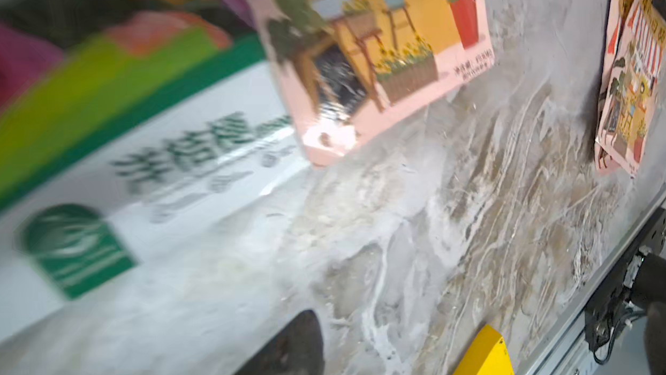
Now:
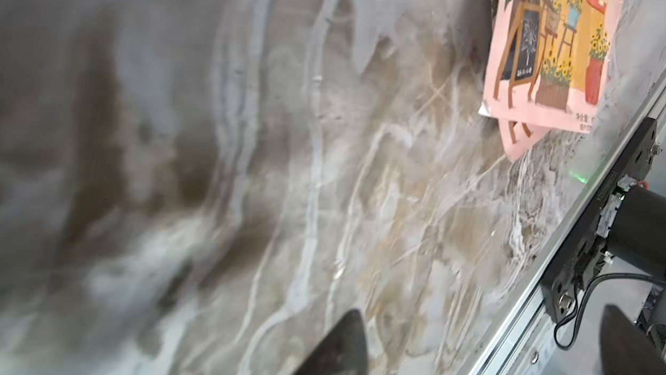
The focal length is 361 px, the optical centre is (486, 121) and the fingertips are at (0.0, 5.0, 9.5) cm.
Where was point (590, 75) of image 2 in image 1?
[636, 145]
